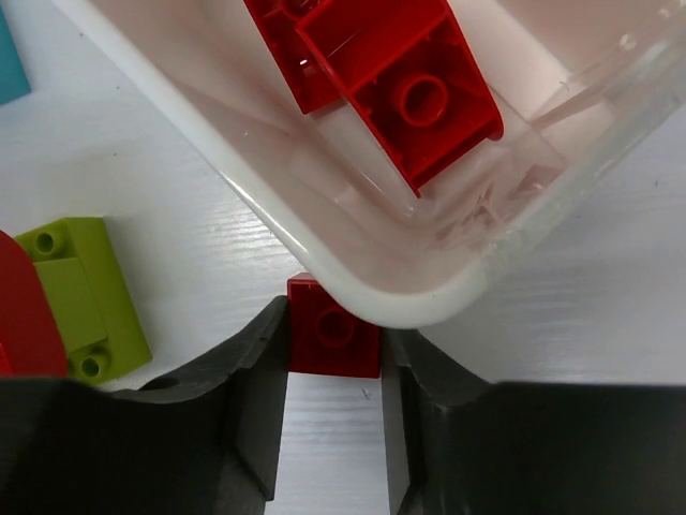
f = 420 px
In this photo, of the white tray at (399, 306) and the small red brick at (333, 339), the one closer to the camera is the white tray.
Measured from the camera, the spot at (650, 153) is 6 inches away.
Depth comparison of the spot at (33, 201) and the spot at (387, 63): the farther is the spot at (33, 201).
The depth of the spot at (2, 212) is 7 inches.
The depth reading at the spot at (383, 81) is 4 inches.
